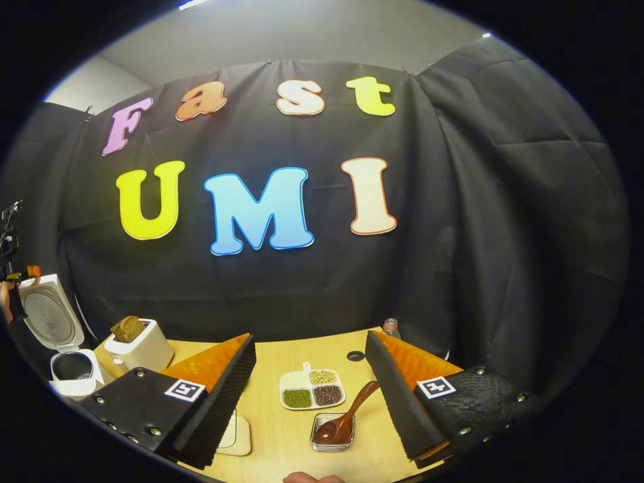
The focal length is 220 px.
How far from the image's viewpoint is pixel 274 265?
653 millimetres

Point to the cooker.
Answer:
(70, 348)

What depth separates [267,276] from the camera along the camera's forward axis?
650 millimetres

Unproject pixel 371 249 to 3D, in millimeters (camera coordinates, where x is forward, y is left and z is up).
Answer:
(711, -166, -29)

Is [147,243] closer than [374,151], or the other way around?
[147,243]

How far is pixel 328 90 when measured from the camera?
26.87 inches

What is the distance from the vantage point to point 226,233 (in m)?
0.620

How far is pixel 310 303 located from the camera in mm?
678

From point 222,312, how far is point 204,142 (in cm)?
65.8

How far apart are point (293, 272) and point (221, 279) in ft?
0.763

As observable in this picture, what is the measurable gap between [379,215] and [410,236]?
0.497 feet

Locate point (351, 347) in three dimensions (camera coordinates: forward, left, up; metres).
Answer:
(0.559, -0.090, -0.349)

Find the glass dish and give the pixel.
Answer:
(320, 442)

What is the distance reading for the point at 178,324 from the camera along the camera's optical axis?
0.587 meters

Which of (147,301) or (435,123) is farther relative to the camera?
(435,123)

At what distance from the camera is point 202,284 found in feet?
1.994

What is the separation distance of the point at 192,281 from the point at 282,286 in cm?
30.3

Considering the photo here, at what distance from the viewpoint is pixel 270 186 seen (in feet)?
2.110
